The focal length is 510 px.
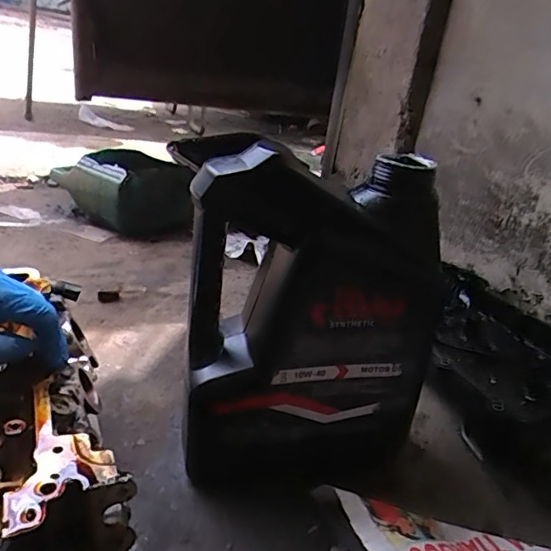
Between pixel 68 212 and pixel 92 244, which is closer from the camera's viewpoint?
pixel 92 244

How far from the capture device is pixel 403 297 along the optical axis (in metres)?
0.396

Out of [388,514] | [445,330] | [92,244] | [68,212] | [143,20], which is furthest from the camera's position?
[143,20]

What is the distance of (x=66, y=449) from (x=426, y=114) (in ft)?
2.806

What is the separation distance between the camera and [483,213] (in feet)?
2.682

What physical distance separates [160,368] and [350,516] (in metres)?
0.288

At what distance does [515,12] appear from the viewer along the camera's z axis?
729 millimetres

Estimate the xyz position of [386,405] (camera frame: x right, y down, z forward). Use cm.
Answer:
(9.6, 11.3, 44.2)

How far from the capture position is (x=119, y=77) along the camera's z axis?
132.5 cm

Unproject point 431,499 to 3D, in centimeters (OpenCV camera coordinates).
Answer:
(14.5, 20.8, 47.3)

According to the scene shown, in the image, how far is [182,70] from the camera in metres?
1.298

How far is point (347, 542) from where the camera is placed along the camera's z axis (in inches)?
15.85

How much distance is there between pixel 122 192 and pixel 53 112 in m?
1.445

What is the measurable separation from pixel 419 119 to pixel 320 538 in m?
0.761

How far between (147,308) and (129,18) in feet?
2.803

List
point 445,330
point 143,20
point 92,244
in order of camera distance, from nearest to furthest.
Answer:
point 445,330 → point 92,244 → point 143,20

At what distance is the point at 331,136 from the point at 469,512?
0.996 m

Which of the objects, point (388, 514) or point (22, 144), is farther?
point (22, 144)

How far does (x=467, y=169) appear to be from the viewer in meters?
0.855

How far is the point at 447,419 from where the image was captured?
556mm

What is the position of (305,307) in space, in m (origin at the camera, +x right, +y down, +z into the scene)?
(0.023, 0.025, 0.395)

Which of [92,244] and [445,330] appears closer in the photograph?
[445,330]

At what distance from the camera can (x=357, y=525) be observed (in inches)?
15.05
